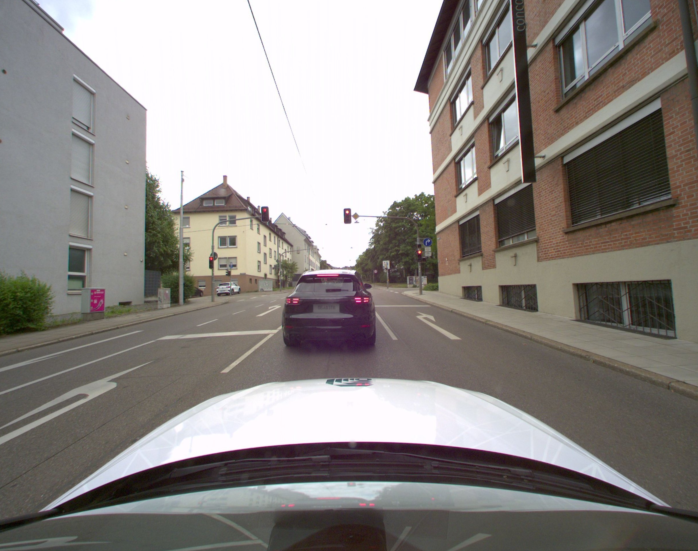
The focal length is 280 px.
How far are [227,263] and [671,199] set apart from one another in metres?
39.1

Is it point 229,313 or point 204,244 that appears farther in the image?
point 204,244

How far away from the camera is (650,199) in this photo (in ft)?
20.3

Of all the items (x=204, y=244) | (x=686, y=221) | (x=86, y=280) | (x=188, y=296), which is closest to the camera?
(x=686, y=221)

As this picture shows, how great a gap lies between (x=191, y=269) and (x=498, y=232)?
3726 cm

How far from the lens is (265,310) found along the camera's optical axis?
12.9 metres

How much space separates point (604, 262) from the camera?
23.2 feet

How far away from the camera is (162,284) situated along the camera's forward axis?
17336mm

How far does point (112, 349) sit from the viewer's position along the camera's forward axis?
652cm

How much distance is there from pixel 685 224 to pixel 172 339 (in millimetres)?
11633

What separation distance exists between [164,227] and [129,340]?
14.7 m

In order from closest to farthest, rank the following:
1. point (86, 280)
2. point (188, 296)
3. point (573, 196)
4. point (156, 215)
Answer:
point (573, 196)
point (86, 280)
point (188, 296)
point (156, 215)

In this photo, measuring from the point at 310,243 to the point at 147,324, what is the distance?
219 feet

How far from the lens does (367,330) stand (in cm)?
549

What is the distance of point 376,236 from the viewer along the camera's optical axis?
54362 mm

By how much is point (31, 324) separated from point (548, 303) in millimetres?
16634

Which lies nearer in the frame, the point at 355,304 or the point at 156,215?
the point at 355,304

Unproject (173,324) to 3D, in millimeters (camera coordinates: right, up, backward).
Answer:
(-6448, -1778, -10166)

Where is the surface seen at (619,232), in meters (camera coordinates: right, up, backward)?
(6.37, 1.00, -6.70)

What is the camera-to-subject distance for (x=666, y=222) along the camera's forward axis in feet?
18.8

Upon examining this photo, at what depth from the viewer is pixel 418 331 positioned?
7424 mm

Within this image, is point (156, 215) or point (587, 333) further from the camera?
point (156, 215)

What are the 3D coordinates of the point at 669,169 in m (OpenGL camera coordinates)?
(6.35, 2.08, -5.63)
